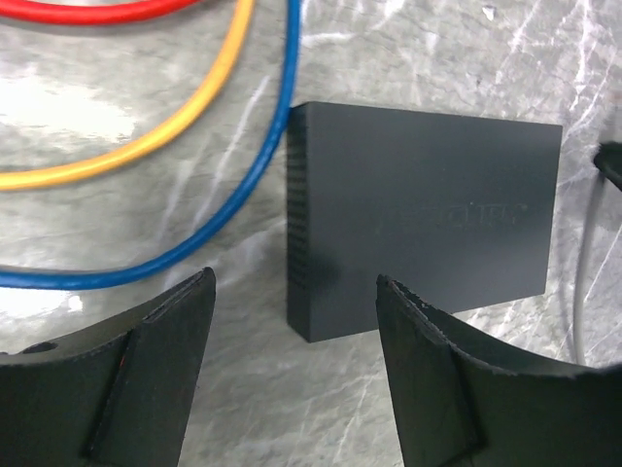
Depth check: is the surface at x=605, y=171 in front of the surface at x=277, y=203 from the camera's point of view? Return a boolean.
false

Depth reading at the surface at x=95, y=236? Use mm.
143

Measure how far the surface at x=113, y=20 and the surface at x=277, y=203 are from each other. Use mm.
91

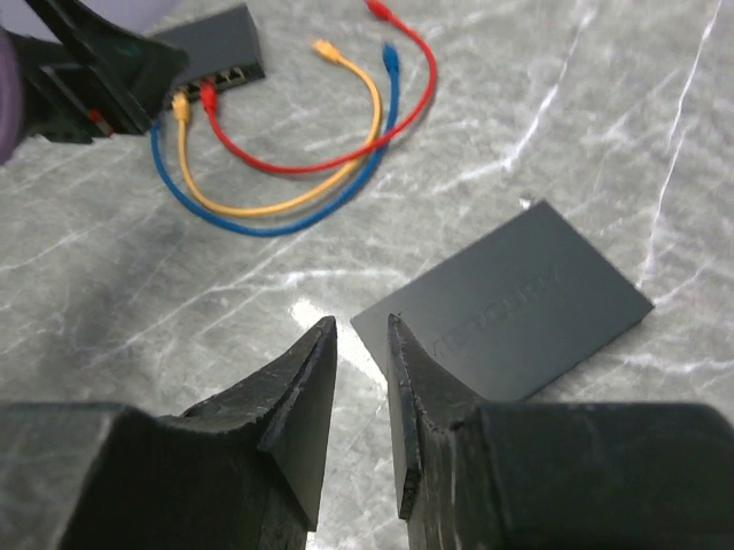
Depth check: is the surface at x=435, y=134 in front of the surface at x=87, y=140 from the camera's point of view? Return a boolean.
false

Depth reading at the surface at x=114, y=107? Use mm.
281

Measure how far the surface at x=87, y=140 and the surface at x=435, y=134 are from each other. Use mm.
262

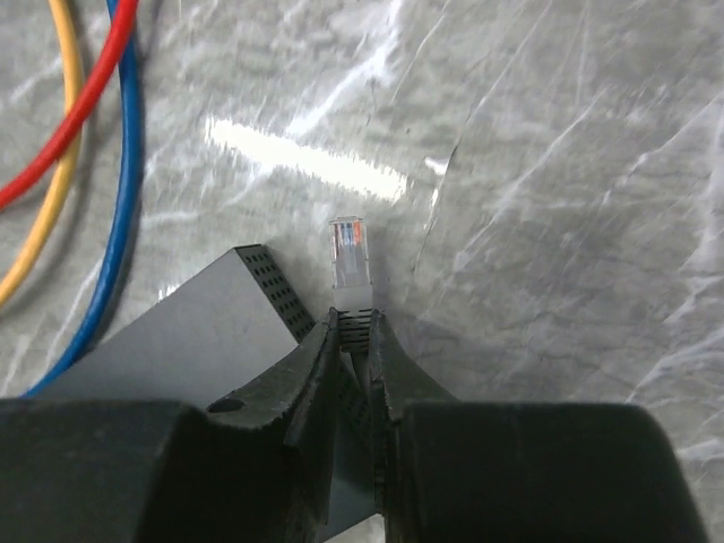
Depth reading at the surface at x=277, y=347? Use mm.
145

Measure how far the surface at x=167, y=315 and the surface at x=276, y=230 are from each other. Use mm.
48

